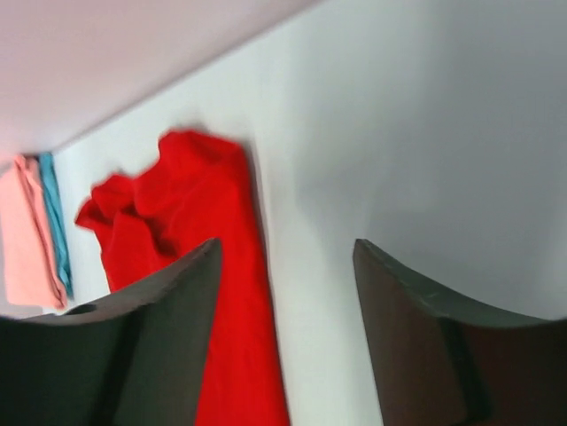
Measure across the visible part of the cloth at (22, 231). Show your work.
Physical size ≈ 21.9 cm
Edges: (10, 167), (37, 304)
Apparent size = √((37 − 10)² + (304 − 167)²) = 140 px
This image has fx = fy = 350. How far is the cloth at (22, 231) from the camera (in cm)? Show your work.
Distance from the camera = focal length × physical size ÷ apparent size = 350 × 21.9 ÷ 140 = 54.7 cm
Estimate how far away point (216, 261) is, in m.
0.138
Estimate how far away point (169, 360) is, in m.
0.087
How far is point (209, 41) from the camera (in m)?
0.214
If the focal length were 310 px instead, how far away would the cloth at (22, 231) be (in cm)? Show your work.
Distance from the camera = focal length × physical size ÷ apparent size = 310 × 21.9 ÷ 140 = 48.5 cm
